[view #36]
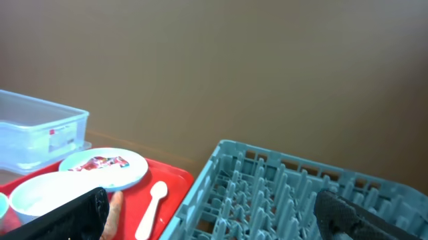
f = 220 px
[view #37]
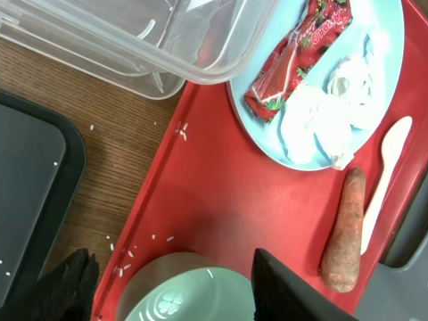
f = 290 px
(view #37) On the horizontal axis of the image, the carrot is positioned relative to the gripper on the right.
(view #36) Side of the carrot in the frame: left.
